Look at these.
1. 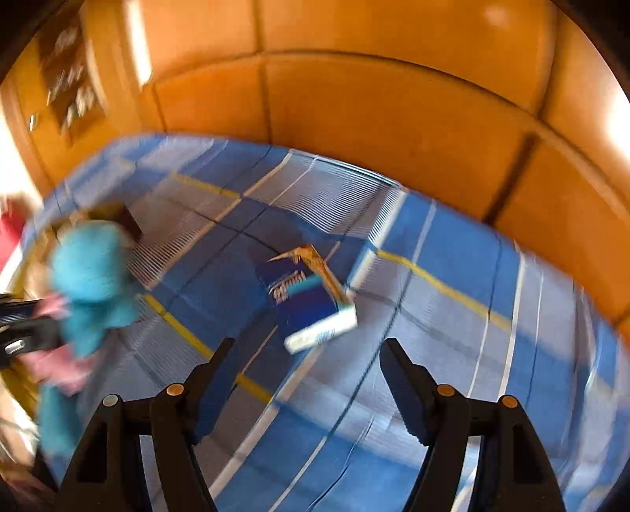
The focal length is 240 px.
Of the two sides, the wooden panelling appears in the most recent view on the left.
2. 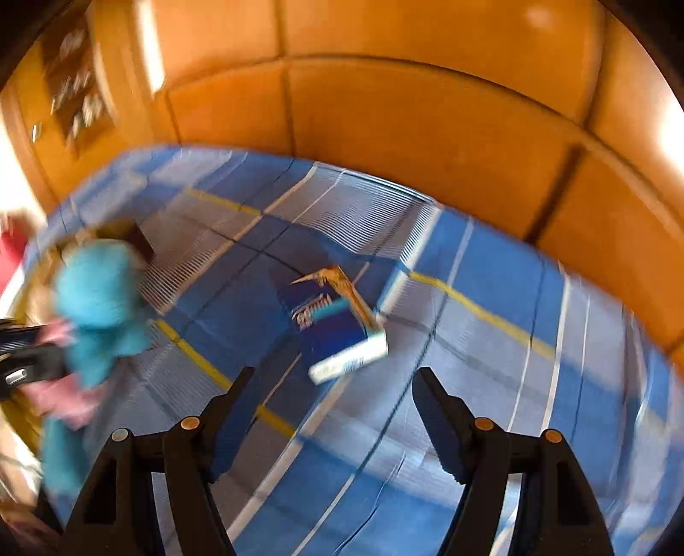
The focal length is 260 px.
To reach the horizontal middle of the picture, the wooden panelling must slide right.
